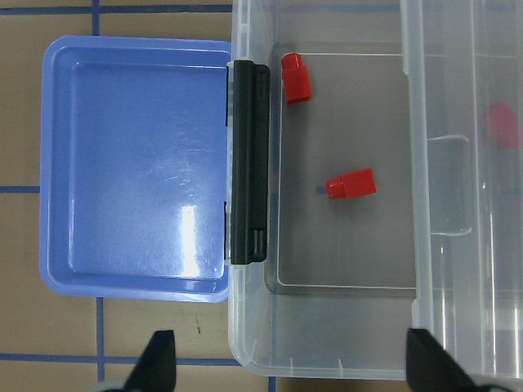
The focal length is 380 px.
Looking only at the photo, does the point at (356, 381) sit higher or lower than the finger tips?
lower
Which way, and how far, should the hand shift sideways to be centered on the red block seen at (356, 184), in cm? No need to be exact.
right 10 centimeters
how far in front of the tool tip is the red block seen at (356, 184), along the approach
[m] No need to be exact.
0.31 meters
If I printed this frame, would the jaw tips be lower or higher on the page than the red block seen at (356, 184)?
lower
